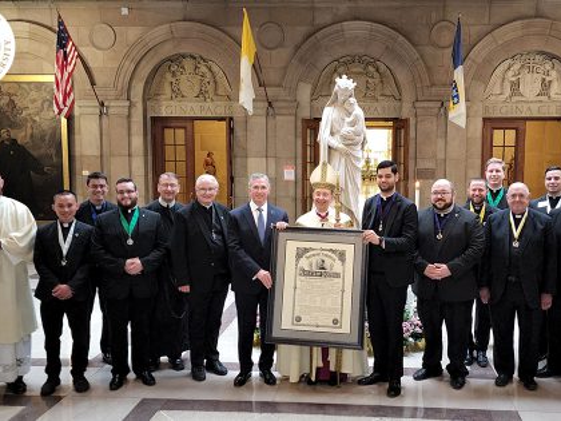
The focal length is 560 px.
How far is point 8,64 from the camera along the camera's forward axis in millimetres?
9233

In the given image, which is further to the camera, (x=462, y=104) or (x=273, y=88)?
(x=273, y=88)

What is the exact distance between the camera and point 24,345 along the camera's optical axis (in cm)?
546

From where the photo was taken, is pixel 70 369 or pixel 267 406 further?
pixel 70 369

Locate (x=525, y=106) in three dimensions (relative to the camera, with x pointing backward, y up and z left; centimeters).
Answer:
(-1192, 230, -540)

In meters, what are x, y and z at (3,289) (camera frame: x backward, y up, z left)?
(-5.26, -0.71, 2.49)

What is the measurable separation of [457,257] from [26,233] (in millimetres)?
3948

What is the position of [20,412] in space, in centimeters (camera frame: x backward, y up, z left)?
(-501, -174, 222)

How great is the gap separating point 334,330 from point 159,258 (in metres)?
1.79

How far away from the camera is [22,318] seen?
17.6 ft

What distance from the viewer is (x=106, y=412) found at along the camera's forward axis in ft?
16.2

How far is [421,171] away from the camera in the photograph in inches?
470

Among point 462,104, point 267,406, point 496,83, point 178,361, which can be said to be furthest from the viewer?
point 496,83

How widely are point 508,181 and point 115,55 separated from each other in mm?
9216

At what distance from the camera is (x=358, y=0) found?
39.0 feet

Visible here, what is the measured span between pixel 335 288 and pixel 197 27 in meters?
9.04

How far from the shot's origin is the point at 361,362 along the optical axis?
5.23 meters

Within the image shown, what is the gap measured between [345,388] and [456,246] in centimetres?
169

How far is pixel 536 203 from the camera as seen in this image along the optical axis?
19.9 ft

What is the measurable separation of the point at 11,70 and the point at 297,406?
11.4m

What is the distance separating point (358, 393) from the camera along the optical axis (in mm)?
5106

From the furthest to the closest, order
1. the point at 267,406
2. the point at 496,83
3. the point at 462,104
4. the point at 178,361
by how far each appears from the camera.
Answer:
the point at 496,83
the point at 462,104
the point at 178,361
the point at 267,406
